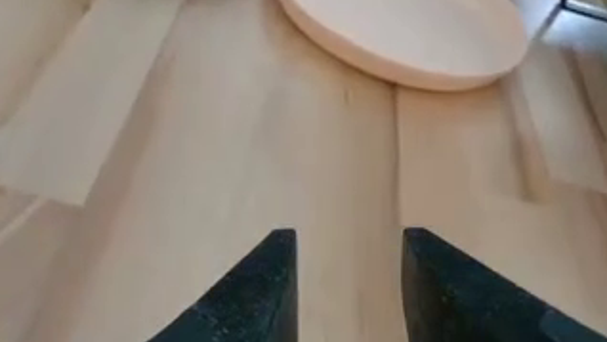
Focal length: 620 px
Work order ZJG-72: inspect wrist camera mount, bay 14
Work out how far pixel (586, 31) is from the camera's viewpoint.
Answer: Looks like 20.1 in.
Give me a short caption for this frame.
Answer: Gripper view over a wooden surface
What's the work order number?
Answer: The work order number is ZJG-72.
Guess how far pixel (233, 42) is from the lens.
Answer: Maybe 14.1 in.
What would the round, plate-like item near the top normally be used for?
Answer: Serving or holding food
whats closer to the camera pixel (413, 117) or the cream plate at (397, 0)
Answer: Pixel (413, 117) is the nearer one.
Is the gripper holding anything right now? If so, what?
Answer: Nothing, the jaws are empty
